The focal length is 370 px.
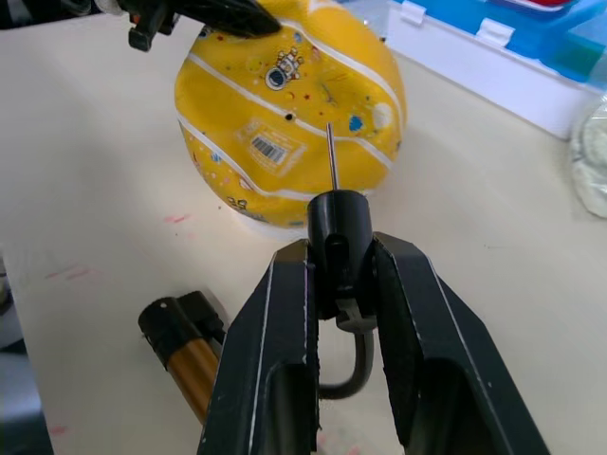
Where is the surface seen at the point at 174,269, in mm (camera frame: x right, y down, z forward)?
(-98, 34, 285)

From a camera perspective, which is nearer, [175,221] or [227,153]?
[227,153]

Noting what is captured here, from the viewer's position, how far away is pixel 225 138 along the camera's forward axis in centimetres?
26.1

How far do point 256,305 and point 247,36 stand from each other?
23.7 cm

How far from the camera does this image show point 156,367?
237mm

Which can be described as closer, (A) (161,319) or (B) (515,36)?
(A) (161,319)

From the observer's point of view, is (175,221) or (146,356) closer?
(146,356)

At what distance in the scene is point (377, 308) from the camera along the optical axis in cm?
8.7

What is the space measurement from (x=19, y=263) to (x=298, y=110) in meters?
0.245

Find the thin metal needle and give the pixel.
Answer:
[332,155]

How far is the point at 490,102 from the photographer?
1.480ft

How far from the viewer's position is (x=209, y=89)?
265mm

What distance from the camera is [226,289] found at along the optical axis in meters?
0.275

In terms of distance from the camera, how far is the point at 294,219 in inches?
10.06

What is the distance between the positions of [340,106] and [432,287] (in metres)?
0.208

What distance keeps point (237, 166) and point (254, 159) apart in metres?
0.015

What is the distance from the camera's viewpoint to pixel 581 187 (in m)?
0.339

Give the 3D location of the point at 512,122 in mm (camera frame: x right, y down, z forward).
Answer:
(244, -119, 429)
